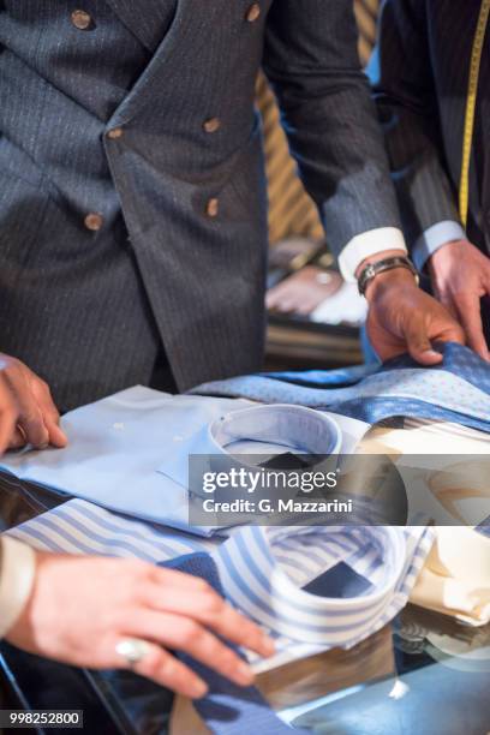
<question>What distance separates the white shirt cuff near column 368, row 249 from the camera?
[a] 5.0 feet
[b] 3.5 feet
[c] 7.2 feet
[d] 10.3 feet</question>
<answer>a</answer>
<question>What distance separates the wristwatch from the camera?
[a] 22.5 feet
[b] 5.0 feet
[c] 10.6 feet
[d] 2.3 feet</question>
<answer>b</answer>
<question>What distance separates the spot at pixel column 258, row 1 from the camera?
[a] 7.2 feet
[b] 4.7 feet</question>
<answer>b</answer>
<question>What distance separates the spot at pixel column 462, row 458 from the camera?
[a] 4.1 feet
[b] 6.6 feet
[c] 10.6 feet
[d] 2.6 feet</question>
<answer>a</answer>
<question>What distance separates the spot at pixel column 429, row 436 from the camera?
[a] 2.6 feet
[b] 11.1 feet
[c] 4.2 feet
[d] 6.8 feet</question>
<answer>c</answer>
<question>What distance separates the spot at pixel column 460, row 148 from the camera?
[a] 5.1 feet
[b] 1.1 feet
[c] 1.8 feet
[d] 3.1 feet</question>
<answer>a</answer>
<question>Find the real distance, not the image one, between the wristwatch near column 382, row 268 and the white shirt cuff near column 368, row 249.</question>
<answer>0.1 feet</answer>
